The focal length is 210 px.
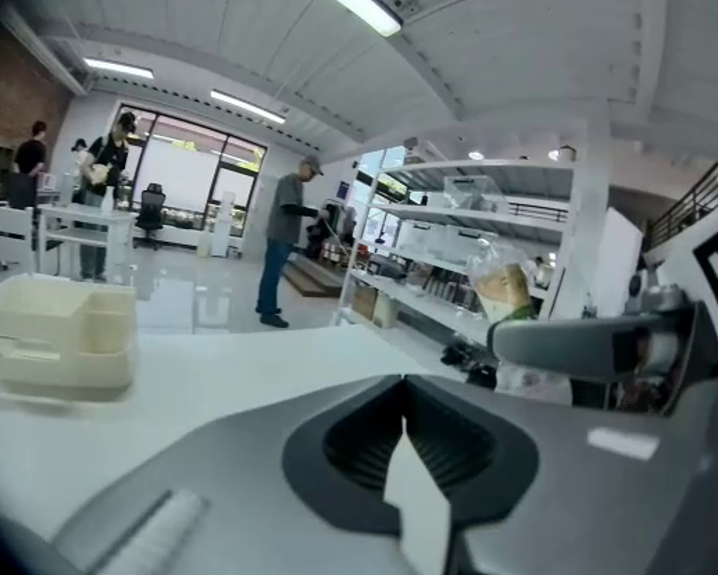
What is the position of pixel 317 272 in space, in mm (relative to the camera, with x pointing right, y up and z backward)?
(-791, 271, -3995)

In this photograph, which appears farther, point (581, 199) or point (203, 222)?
point (203, 222)

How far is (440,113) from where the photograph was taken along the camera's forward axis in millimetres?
1982

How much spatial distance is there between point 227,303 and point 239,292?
41.8 centimetres

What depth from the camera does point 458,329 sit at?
1358 millimetres

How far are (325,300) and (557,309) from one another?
9.225 feet

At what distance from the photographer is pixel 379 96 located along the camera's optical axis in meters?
2.082

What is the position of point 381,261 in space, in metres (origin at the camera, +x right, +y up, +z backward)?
(0.240, 0.282, -2.281)

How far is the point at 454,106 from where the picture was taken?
169.1cm

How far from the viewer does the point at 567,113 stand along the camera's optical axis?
3.067ft

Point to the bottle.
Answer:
[507, 290]

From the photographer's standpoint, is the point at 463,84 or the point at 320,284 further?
the point at 320,284

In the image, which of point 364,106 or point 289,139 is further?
point 289,139

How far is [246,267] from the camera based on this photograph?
12.382ft

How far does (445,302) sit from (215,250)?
14.059 ft

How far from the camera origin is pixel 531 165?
966mm

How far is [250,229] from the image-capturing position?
4297 mm

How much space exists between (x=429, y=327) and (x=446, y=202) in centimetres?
135.9
